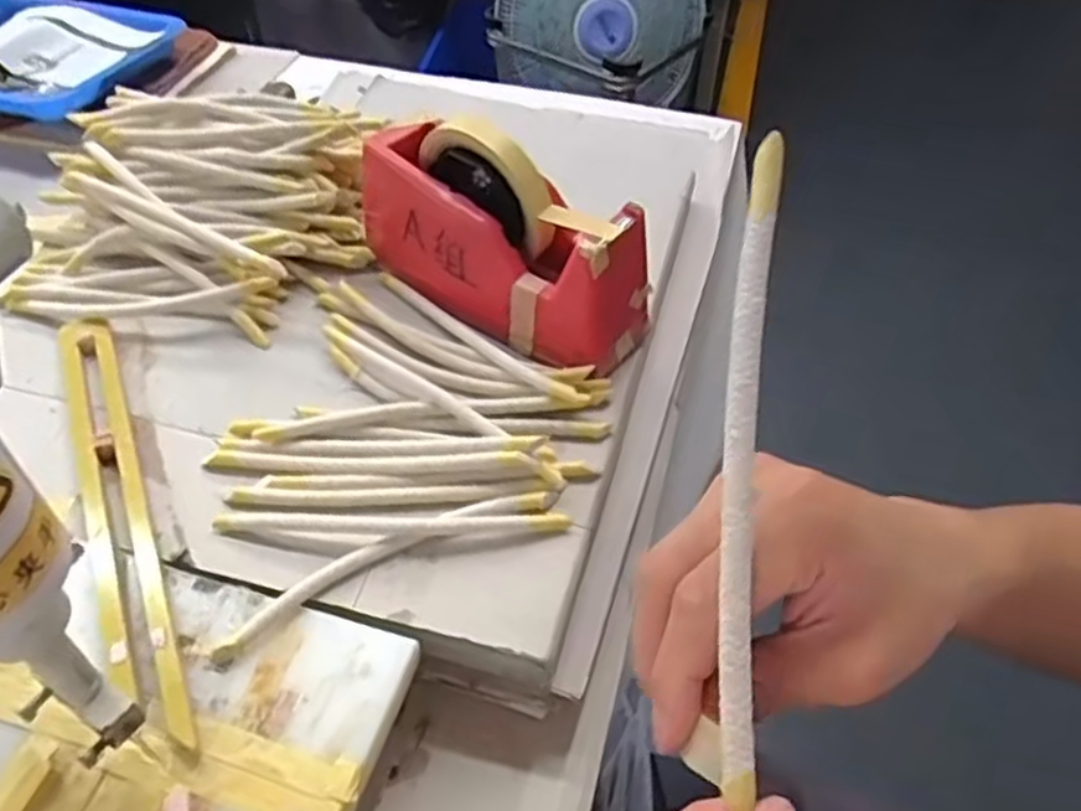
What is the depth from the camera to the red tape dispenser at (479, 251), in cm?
54.0
